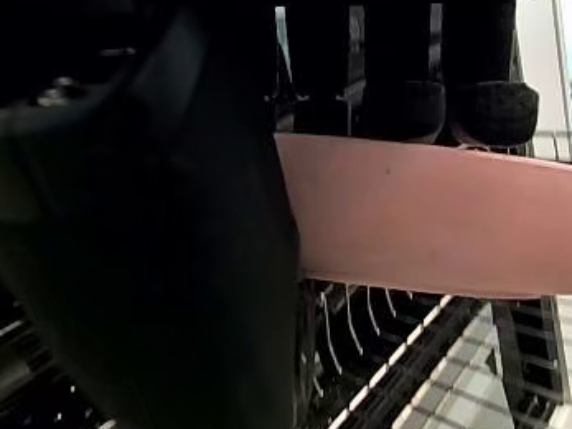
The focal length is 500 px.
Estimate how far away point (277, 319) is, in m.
0.072
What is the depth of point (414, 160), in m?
0.089
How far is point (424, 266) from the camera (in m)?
0.092
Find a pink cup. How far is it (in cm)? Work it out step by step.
Pixel: (492, 218)
Edge pixels: (471, 295), (485, 152)
Span in the image = √((485 - 471)² + (295 - 152)²) = 144 px
Real span ≈ 2.8 cm
Depth = focal length · real span / span in the image = 500 · 2.8 / 144 = 9.7 cm
